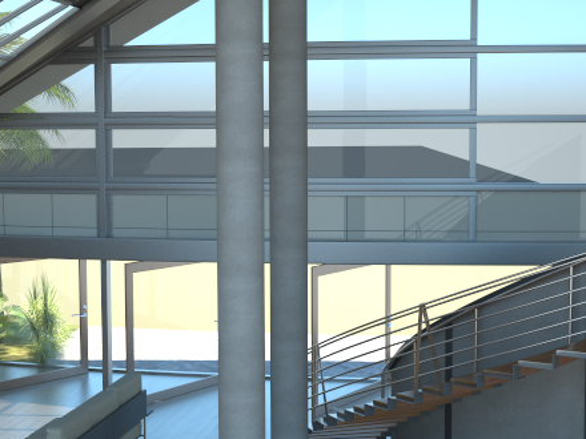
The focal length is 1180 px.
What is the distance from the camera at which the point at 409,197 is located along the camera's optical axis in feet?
50.6

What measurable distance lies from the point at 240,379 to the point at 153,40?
7581mm

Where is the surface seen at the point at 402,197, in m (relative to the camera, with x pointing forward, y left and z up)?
(15.44, -1.44, 0.29)

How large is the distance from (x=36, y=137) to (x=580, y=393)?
8.80 m

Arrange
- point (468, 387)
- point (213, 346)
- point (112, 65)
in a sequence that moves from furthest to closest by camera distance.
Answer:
point (213, 346)
point (112, 65)
point (468, 387)

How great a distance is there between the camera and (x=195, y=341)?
16899 millimetres

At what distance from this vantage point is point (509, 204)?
50.3ft

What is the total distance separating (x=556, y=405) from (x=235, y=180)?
393cm

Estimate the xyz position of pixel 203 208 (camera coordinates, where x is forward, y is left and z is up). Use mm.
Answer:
(15867, 1207, 151)

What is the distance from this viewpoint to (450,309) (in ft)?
81.5

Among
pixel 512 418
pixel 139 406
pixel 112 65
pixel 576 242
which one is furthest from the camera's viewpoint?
pixel 112 65

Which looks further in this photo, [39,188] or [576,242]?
[39,188]

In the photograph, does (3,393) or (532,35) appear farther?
(3,393)

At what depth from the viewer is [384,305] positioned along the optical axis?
667 inches

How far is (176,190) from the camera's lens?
15.9 m

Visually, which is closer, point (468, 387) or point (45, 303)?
point (468, 387)

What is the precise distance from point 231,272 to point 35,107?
7.96 metres

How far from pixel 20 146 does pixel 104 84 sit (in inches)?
61.4

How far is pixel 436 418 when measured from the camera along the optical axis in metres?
12.3

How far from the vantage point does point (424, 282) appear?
29.4 meters

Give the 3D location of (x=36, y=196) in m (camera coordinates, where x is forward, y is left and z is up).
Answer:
(16.47, 3.57, 0.32)

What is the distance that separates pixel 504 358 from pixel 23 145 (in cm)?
808

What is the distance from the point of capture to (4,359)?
17.0 metres
